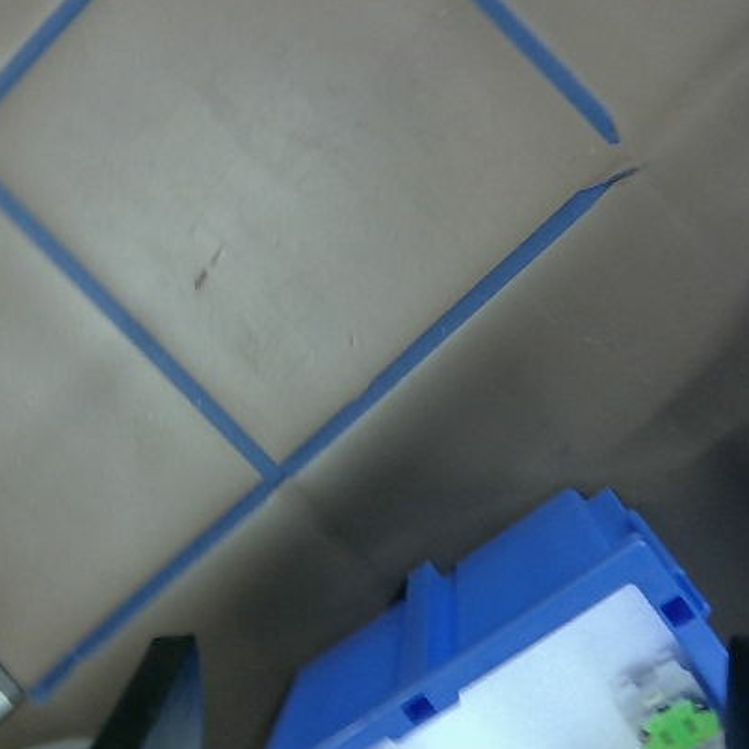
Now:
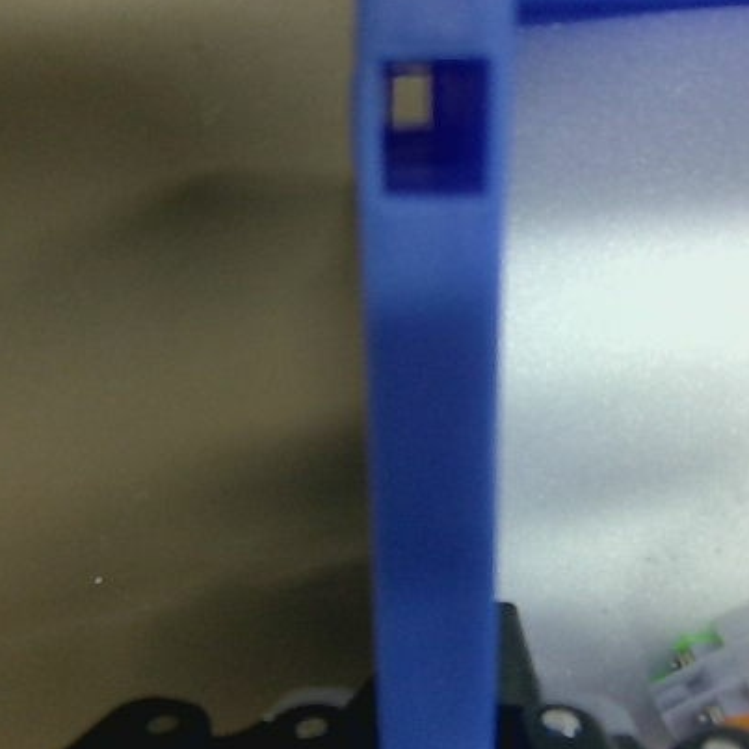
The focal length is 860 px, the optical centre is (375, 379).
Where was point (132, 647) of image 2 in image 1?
out of view
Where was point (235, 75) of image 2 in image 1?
[278, 586]
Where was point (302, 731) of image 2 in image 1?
on the gripper
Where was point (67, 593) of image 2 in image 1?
out of view
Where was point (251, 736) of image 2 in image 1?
on the gripper
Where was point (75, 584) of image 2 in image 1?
out of view
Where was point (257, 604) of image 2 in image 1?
out of view
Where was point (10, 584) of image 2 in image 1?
out of view
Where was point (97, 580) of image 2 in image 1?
out of view
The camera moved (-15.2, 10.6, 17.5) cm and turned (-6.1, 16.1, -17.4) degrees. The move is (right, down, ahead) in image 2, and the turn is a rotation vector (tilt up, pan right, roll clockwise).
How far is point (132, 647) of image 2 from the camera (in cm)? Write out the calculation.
Match in image 1: out of view, so can't triangulate
Estimated depth ≈ 27.5 cm
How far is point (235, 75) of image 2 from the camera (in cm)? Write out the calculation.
Match in image 1: (278, 586)
Lens distortion: small
Without the rotation = (278, 586) rotated by (6.1, -16.1, 17.4) degrees = (-23, 426)
Parallax in y = 426 − 75 = 351 px
Pixels from centre = 426 − 379 = 47 px
Depth = (focal length × move down − pixels from centre × move ahead) / parallax = (860 × 10.6 − 47 × 17.5) / 351 = (9116 − 822.5) / 351 = 8293.5 / 351 = 23.6 cm
